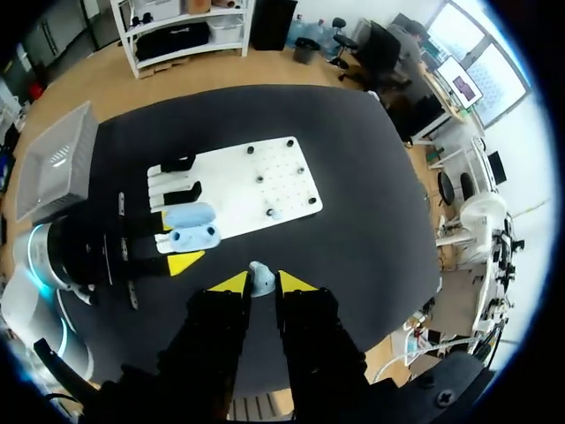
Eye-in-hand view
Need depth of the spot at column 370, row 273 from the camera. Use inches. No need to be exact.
13

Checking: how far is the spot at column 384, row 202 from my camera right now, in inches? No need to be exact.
15

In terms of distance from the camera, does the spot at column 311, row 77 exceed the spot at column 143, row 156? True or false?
True

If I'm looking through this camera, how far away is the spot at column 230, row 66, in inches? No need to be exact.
54

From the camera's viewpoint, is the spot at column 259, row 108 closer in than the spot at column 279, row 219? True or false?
False

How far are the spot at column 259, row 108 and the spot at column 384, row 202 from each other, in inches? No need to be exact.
14

